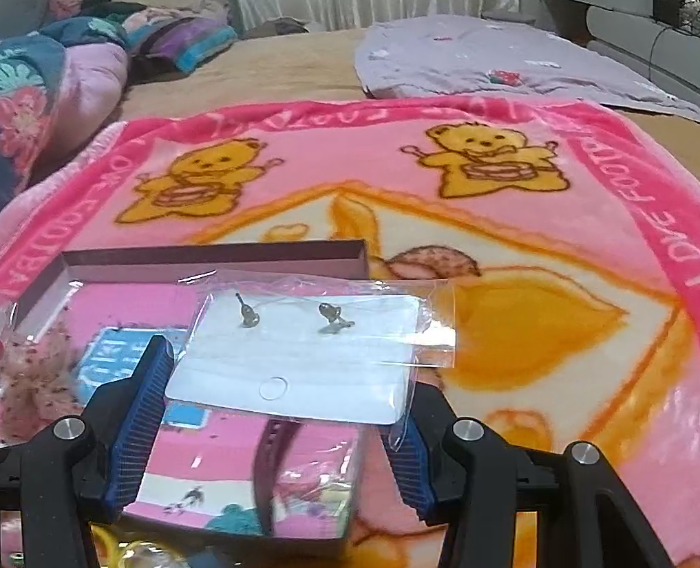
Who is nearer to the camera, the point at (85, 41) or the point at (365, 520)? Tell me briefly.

The point at (365, 520) is closest.

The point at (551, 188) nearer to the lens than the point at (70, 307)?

nope

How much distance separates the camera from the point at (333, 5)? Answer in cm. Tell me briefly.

About 217.9 centimetres from the camera.

